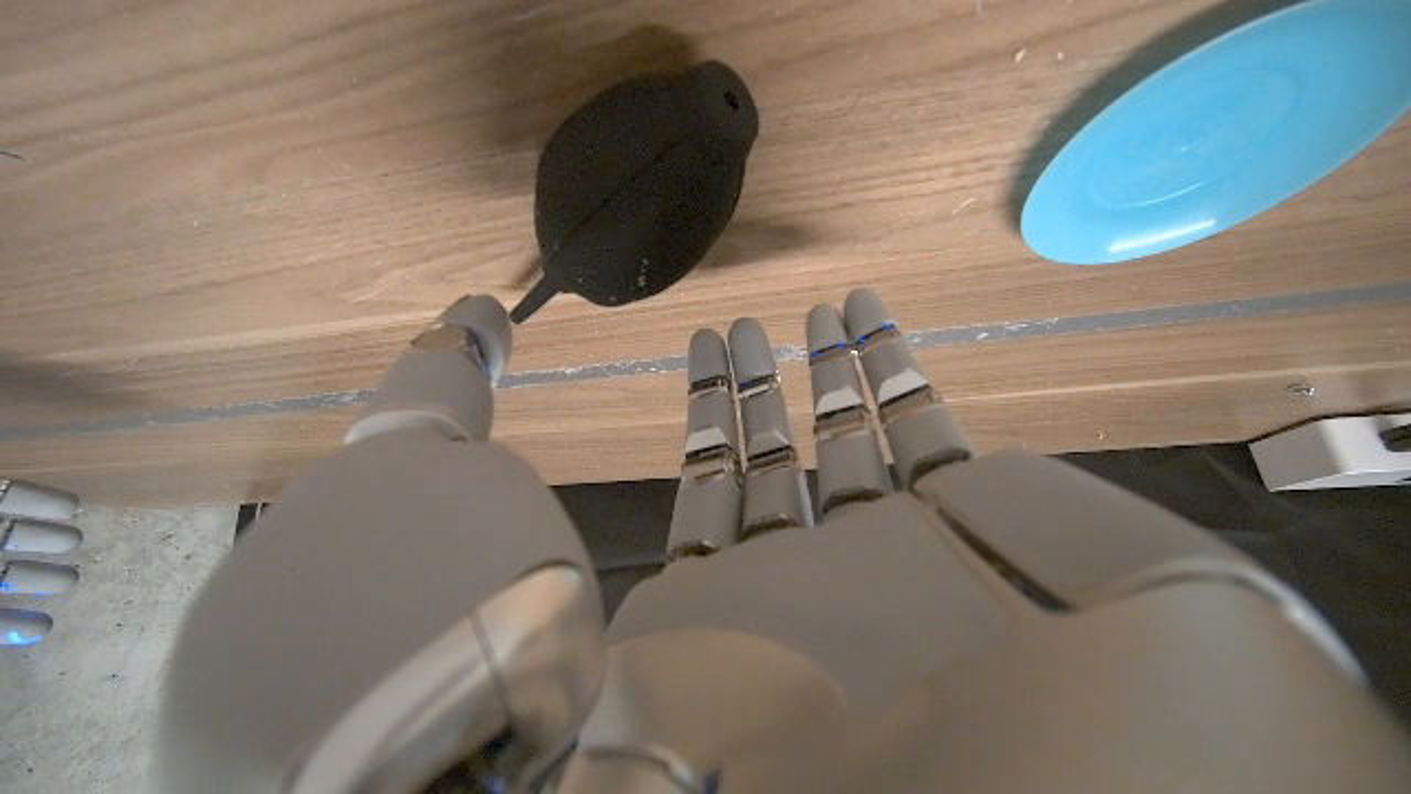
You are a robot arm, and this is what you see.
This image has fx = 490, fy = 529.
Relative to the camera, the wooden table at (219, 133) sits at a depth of 15 cm.
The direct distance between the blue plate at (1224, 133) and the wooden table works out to 32 cm.
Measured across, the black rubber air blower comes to 6 cm.
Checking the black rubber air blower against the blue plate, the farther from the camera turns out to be the blue plate.
